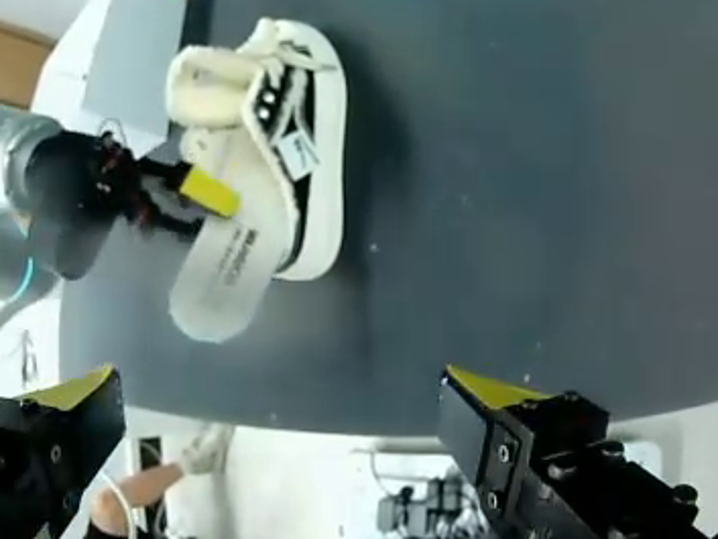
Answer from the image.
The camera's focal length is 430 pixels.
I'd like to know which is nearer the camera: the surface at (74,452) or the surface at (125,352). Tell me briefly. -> Should be the surface at (74,452).
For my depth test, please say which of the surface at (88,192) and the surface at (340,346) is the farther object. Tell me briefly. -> My answer is the surface at (340,346).
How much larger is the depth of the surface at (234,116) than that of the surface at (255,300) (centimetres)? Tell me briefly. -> Roughly 5.0 centimetres.
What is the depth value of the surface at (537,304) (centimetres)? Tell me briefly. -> 26.5 centimetres, roughly.
